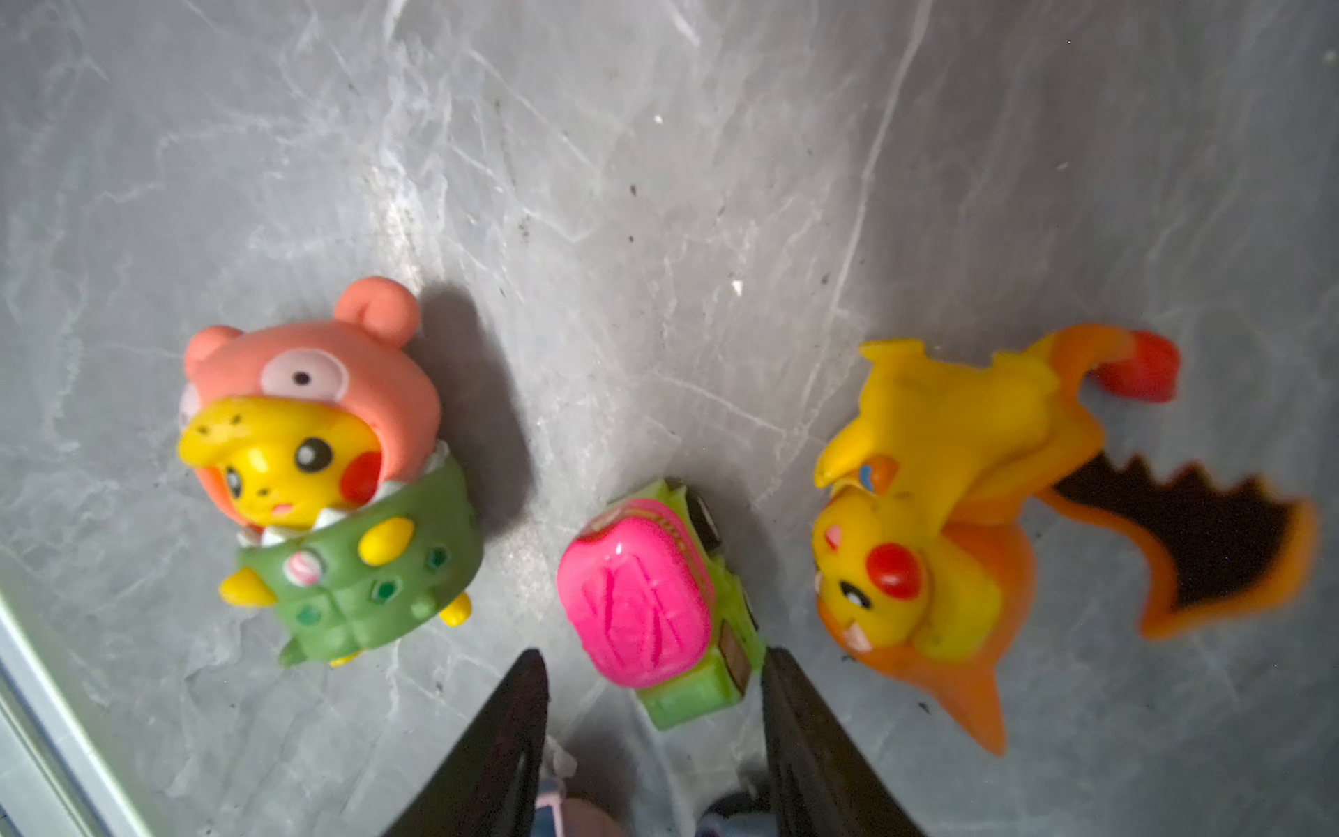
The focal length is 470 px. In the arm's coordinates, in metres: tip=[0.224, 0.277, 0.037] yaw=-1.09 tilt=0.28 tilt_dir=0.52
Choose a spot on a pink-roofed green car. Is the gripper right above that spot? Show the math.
Pink-roofed green car: at (648, 588)
Spot straight below the gripper: (658, 676)
Error right in the picture ~ -0.002 m
Error up in the picture ~ 0.024 m
Picture right, in the arm's axes = (cos(yaw), sin(yaw)) = (cos(-1.09), sin(-1.09)) = (0.462, -0.887)
Picture up, in the arm's axes = (-sin(yaw), cos(yaw)) = (0.887, 0.462)
Move = error right * picture right + error up * picture up = -0.002 * (0.462, -0.887) + 0.024 * (0.887, 0.462) = (0.020, 0.013) m
Goal = tip + move = (0.224, 0.277) + (0.020, 0.013) = (0.244, 0.290) m
Length of the move = sqrt(0.020**2 + 0.013**2) = 0.024 m
Lined up (within 0.02 m)? 0.024 >= 0.02, so no
